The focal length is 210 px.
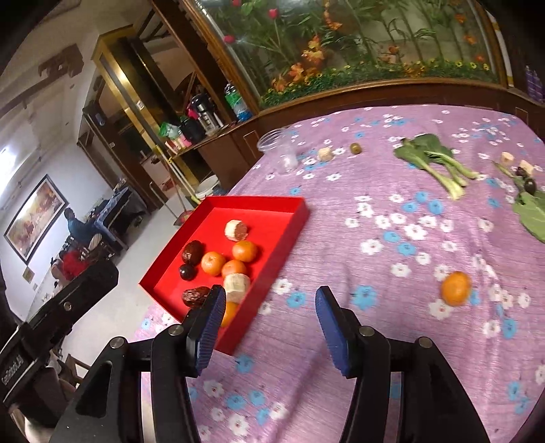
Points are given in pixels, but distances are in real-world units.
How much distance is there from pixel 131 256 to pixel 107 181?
229.2 cm

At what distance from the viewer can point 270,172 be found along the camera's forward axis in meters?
0.48

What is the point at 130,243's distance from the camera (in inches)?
119.46

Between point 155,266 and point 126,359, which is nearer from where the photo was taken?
point 126,359

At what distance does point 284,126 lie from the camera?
4.418ft

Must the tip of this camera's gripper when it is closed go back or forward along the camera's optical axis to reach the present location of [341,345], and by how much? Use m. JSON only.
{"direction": "back", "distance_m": 0.057}

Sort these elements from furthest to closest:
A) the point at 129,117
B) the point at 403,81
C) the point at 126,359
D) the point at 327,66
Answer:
the point at 129,117, the point at 327,66, the point at 403,81, the point at 126,359

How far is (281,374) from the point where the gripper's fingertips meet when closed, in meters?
0.11

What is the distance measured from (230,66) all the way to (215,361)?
5.260ft

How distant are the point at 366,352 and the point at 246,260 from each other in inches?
9.25

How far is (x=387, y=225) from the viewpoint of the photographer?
23.8cm

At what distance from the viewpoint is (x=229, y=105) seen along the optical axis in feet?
4.52

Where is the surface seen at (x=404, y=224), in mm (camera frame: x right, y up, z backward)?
(172, 14, -226)

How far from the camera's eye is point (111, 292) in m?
2.26

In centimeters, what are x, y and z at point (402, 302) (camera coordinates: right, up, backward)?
(13.2, -6.6, -17.0)

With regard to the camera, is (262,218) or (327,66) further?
(327,66)

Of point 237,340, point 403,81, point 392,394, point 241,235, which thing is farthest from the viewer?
point 403,81

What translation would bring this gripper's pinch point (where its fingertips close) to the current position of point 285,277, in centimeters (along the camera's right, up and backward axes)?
(2.0, -1.8, -13.3)

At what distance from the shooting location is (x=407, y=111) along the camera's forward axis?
0.42 m

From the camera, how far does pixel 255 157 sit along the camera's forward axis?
5.140 ft

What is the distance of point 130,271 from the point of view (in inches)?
93.69

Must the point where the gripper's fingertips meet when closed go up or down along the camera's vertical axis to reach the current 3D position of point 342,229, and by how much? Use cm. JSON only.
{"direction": "up", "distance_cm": 4.4}

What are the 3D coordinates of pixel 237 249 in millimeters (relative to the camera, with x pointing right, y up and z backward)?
(-45, -21, -290)

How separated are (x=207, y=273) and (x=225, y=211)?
16.5cm

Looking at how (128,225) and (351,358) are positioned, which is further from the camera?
(128,225)

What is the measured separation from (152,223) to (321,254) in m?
3.46

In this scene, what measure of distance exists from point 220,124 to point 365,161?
5.282ft
